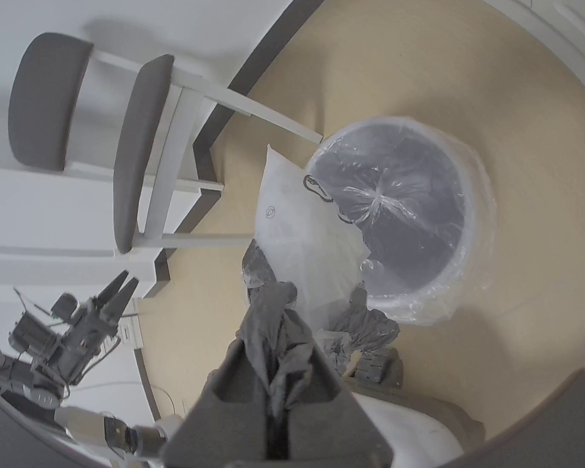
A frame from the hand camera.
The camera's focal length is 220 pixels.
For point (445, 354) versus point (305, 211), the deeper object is point (445, 354).
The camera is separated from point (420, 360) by 0.420m.
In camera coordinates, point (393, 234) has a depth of 0.306m.
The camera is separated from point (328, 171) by 0.312m.
